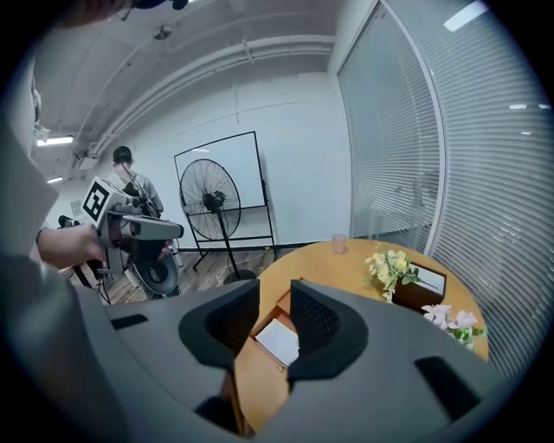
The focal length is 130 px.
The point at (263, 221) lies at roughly 2.1 m from the camera.
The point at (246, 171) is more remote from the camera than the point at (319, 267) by 1.0 m.
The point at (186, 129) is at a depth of 1.7 m.
